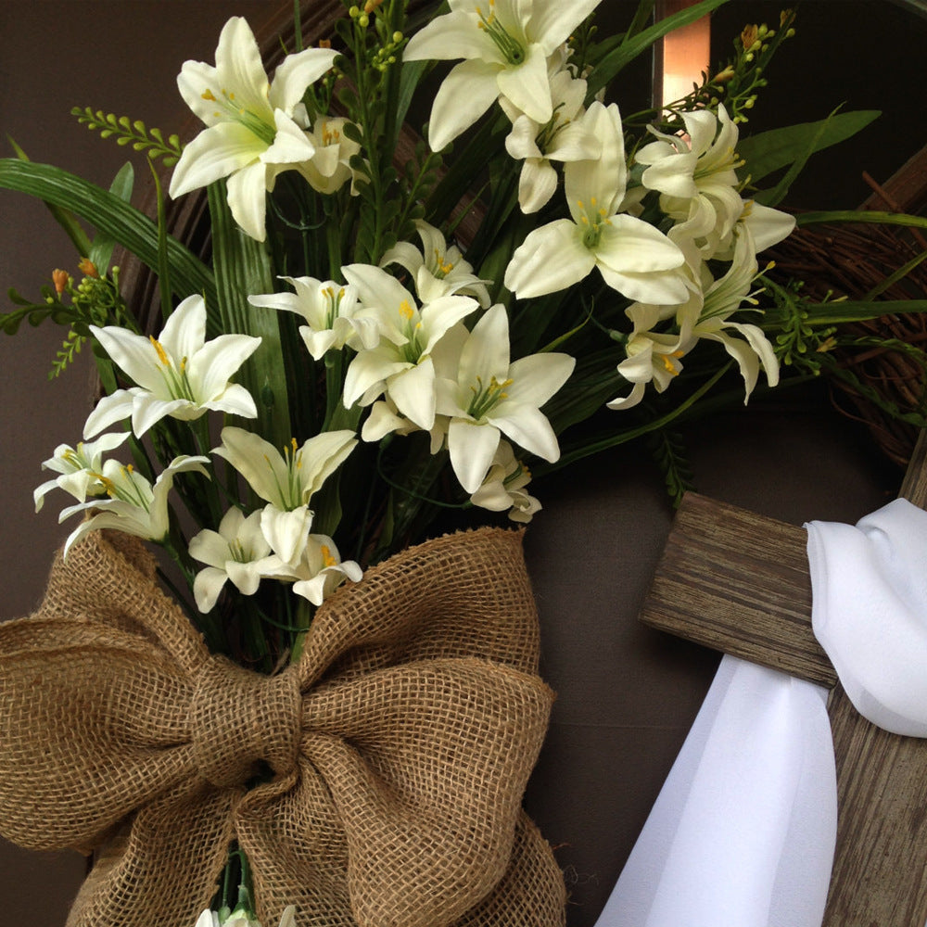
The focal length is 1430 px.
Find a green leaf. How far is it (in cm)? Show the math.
Pixel: (247, 318)
Opposite edges: (218, 181), (281, 446)
Size in the image = sqrt((281 - 218)**2 + (446 - 181)**2) = 272 px
True size ~ 12.9 cm
Depth = focal length * true size / size in the image = 1430 * 12.9 / 272 = 67.8 cm
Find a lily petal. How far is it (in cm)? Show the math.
Pixel: (462, 100)
Opposite edges: (430, 145), (488, 63)
Size in the image = sqrt((488 - 430)**2 + (145 - 63)**2) = 100 px
True size ~ 4.4 cm
Depth = focal length * true size / size in the image = 1430 * 4.4 / 100 = 62.9 cm
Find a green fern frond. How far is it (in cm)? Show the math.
Pixel: (131, 134)
Opposite edges: (71, 109), (180, 155)
Size in the image = sqrt((180 - 71)**2 + (155 - 109)**2) = 118 px
True size ~ 5.7 cm
Depth = focal length * true size / size in the image = 1430 * 5.7 / 118 = 69.1 cm
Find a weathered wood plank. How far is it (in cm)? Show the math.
Pixel: (739, 588)
Opposite edges: (672, 526), (835, 680)
Size in the image = sqrt((835 - 672)**2 + (680 - 526)**2) = 224 px
True size ~ 11.2 cm
Depth = focal length * true size / size in the image = 1430 * 11.2 / 224 = 71.5 cm
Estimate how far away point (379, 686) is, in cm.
64.0
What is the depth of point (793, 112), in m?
0.800
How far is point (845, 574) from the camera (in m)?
0.690
